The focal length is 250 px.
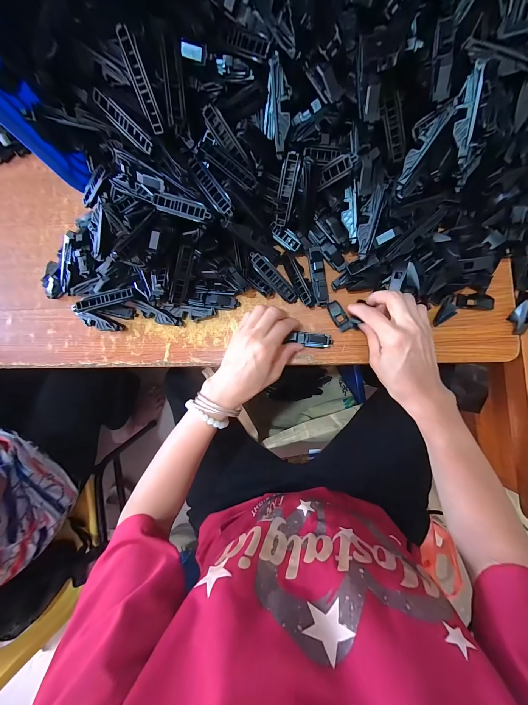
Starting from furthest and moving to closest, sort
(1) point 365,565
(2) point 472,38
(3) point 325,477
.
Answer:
(3) point 325,477 → (2) point 472,38 → (1) point 365,565

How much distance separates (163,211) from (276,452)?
1.765 ft

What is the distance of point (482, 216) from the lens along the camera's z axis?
0.310 m

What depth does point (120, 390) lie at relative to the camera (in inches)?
25.14

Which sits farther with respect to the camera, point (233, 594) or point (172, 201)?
point (172, 201)

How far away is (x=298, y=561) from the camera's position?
0.246 meters

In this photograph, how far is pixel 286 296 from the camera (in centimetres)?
33.9

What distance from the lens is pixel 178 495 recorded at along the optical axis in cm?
30.9

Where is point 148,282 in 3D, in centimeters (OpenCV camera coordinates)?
(-15.5, -9.4, 33.7)

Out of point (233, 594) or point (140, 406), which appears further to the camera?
point (140, 406)

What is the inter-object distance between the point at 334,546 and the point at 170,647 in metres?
0.158

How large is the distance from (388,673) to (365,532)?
0.424ft

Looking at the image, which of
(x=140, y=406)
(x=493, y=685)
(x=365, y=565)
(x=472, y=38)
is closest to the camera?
(x=493, y=685)

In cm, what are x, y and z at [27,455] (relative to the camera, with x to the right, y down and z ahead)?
(-50.2, 21.8, 53.4)

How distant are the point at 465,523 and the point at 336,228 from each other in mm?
365

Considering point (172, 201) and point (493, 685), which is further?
point (172, 201)

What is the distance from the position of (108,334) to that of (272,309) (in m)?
0.252

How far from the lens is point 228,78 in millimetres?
275

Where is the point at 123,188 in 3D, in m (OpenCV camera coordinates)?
(-0.177, -0.207, 0.317)

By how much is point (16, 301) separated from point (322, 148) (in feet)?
1.583

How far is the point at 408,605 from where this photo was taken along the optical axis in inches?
7.90

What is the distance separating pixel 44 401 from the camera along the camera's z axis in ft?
1.859

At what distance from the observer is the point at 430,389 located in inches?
10.23
